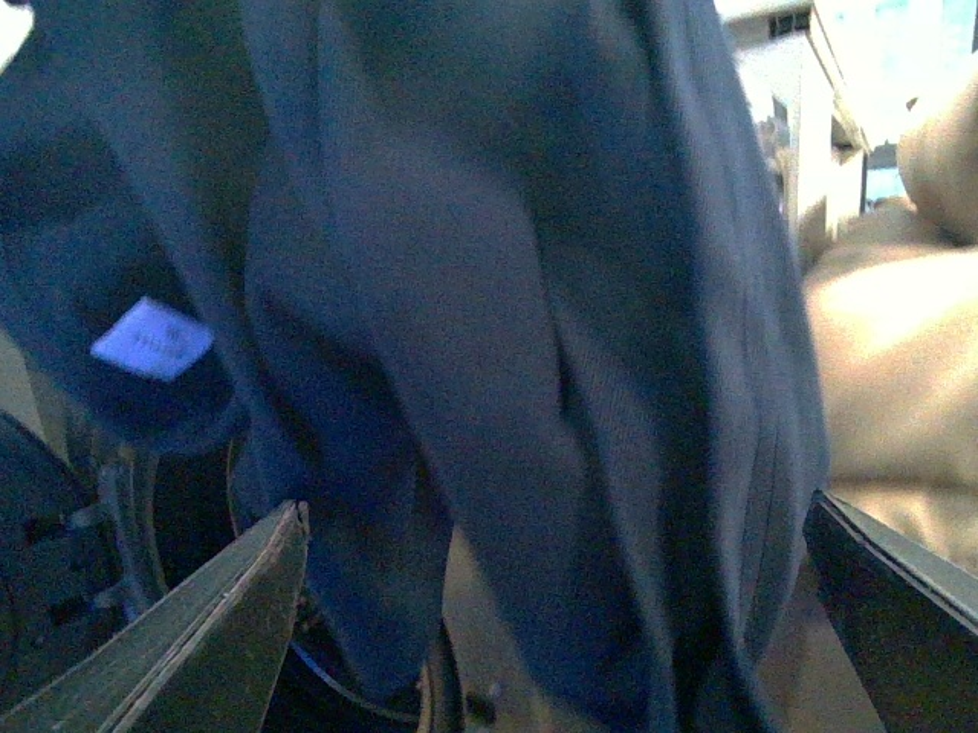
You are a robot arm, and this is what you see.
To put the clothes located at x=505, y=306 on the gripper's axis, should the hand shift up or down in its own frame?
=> up
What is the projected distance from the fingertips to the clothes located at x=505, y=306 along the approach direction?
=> roughly 3.0 centimetres
